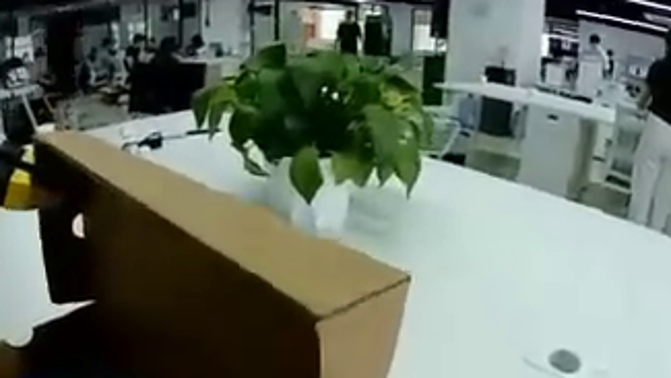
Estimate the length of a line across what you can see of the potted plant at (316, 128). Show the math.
Actual span ≈ 25.6 cm
Endpoints: (269, 176), (384, 61)
Span in pixels = √((384 − 269)² + (176 − 61)²) = 163 px
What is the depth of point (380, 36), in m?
5.50
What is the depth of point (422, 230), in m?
0.73
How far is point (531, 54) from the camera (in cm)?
475.7
